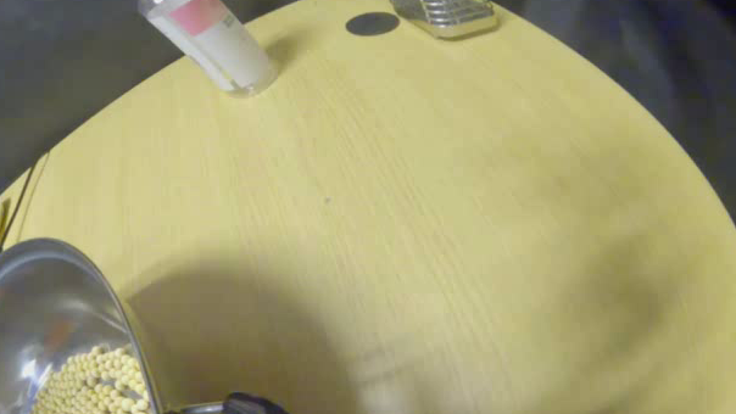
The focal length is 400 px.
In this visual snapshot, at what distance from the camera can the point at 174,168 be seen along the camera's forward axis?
347 mm

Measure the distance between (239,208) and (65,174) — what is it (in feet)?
1.138

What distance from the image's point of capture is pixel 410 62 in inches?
13.50

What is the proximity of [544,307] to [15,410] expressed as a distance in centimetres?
37.6

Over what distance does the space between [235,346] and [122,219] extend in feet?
0.688

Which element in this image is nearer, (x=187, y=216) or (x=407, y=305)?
(x=407, y=305)

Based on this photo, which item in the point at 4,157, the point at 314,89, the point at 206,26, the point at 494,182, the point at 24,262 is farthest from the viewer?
the point at 4,157

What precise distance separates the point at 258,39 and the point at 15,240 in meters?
0.474

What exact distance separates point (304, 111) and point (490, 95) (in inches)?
6.35

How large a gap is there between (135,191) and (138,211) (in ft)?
0.108

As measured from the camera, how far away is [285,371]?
210 mm

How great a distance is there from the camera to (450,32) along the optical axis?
336mm

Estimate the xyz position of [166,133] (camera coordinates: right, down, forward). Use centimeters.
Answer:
(-21.4, -10.3, 38.9)

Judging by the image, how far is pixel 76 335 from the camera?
186 millimetres

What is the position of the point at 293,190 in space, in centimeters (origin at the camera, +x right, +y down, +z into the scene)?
(-5.5, -1.4, 28.9)

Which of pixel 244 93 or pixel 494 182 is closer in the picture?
pixel 494 182

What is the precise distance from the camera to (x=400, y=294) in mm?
225

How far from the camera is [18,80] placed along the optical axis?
37.0 centimetres

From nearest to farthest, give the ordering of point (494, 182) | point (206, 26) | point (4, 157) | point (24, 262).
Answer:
1. point (24, 262)
2. point (494, 182)
3. point (206, 26)
4. point (4, 157)

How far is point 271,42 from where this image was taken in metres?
0.436

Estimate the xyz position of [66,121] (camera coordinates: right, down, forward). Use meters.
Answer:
(-0.449, -0.189, 0.474)

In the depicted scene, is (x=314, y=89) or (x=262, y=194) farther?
(x=314, y=89)

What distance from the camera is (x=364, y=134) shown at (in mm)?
304
